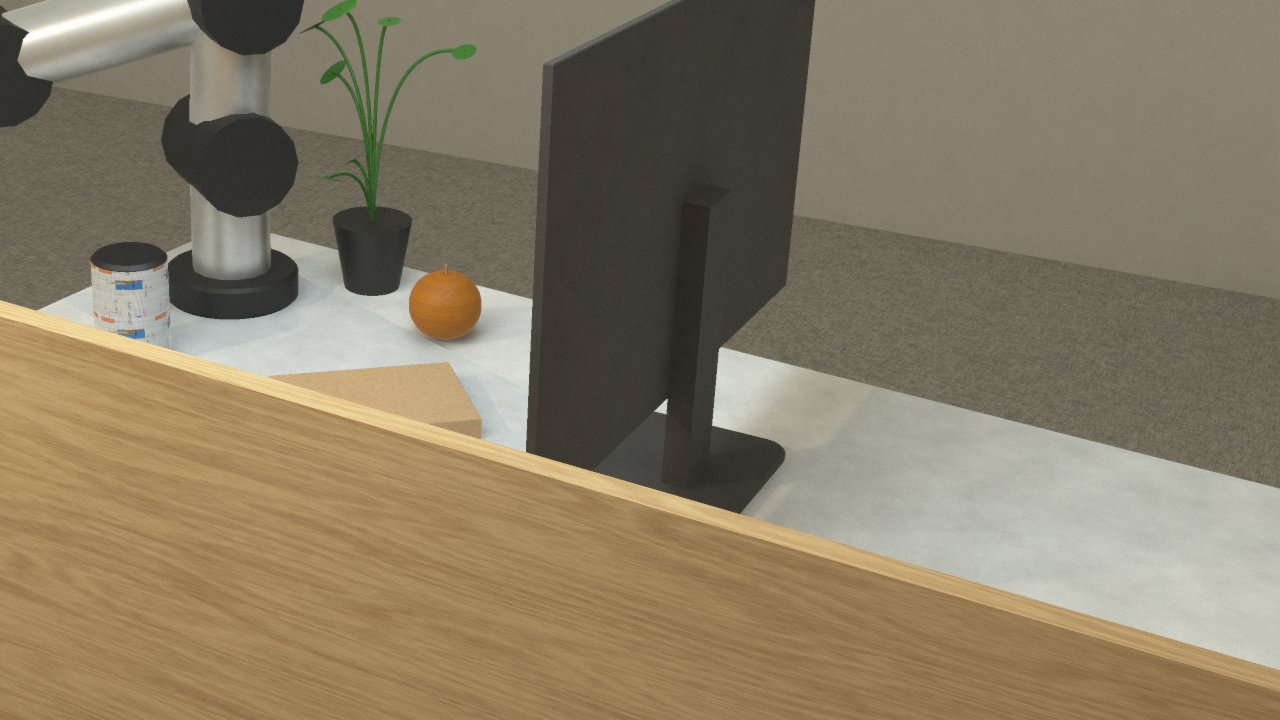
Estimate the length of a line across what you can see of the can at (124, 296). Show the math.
Actual size: about 7.3 cm
Endpoints: (93, 298), (168, 295)
Size in the image = sqrt((168 - 93)^2 + (298 - 295)^2) = 75 px
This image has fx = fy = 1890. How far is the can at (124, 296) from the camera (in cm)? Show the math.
Depth = focal length * actual size / size in the image = 1890 * 7.3 / 75 = 184.0 cm
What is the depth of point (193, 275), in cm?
203.4
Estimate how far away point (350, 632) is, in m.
1.199
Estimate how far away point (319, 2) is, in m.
5.155
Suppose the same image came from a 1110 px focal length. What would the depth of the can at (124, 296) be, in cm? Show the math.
Depth = focal length * actual size / size in the image = 1110 * 7.3 / 75 = 108.0 cm
